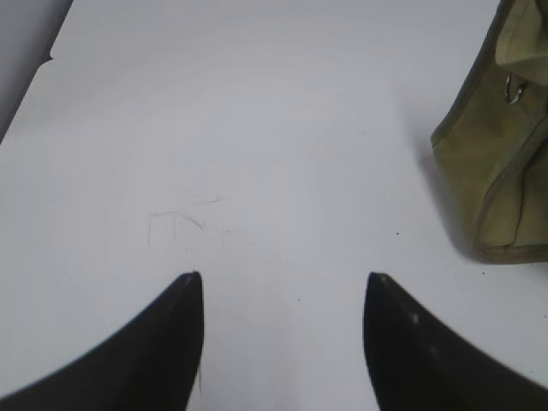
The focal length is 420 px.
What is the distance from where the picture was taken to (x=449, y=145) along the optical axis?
0.413 meters

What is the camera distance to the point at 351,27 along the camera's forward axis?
65.3 centimetres

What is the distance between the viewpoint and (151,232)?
420 millimetres

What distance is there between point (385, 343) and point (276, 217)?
0.327 m

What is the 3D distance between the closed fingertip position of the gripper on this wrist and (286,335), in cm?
24.4

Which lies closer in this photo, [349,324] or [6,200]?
[349,324]

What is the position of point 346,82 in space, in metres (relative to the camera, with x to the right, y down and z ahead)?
(0.097, -0.146, 0.564)

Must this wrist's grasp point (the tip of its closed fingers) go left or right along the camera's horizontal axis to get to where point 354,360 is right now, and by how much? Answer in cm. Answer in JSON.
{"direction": "right", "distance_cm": 6.1}

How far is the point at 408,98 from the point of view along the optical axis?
0.537 meters

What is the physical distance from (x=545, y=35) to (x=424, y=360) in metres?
0.325

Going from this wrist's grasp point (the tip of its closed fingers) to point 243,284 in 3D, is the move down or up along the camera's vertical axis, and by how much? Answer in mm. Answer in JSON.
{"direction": "down", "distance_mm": 48}

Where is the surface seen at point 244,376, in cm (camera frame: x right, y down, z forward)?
(-2.3, 14.4, 32.9)

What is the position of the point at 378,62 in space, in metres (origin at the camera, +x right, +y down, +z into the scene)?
(0.146, -0.179, 0.589)

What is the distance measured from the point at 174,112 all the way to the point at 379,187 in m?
0.274

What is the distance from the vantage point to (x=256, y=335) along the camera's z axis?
35.0cm

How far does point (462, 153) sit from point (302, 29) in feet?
1.176

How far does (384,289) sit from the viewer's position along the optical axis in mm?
104

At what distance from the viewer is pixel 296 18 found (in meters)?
0.678

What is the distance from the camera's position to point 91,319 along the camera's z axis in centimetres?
36.4

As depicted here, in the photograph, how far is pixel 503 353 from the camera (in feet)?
1.091

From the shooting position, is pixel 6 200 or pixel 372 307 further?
pixel 6 200

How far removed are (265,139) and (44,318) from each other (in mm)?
288

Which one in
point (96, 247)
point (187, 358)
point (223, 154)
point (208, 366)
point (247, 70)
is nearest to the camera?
point (187, 358)

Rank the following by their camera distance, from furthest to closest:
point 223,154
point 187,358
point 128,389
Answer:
point 223,154
point 187,358
point 128,389

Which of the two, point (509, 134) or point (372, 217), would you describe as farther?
point (372, 217)

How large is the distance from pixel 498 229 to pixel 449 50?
0.341 metres

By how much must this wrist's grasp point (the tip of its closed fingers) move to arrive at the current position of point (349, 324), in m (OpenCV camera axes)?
(0.060, 0.075, 0.232)
